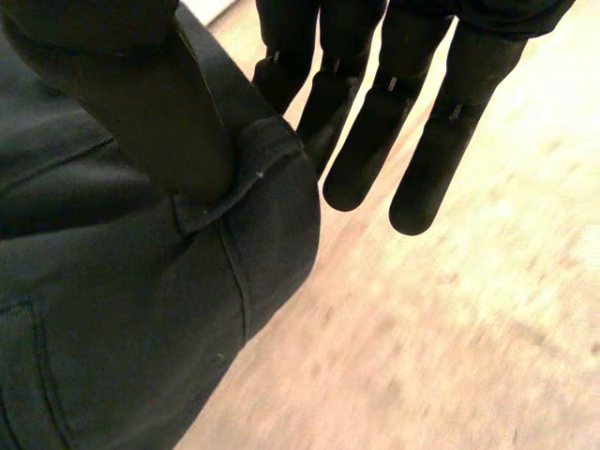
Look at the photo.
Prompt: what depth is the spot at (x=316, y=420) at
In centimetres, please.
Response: Roughly 40.3 centimetres

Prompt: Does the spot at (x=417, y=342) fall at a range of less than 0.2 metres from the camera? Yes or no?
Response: No

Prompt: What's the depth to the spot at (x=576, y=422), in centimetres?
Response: Roughly 35.2 centimetres

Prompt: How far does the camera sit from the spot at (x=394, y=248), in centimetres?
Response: Roughly 46.8 centimetres

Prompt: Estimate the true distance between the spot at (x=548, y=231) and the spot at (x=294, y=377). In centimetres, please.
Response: Roughly 34.7 centimetres

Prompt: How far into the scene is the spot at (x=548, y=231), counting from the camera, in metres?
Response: Roughly 0.437 metres

